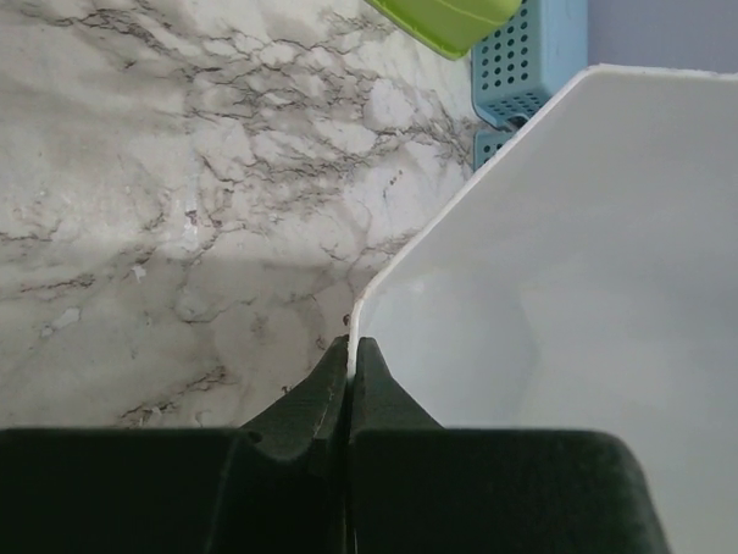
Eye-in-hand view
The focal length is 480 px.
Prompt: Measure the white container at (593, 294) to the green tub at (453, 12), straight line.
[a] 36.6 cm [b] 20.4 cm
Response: a

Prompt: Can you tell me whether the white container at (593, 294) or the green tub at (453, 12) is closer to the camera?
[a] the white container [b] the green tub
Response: a

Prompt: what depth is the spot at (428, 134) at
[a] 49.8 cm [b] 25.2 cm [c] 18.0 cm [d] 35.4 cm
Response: a

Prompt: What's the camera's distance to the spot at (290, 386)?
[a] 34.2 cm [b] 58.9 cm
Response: a

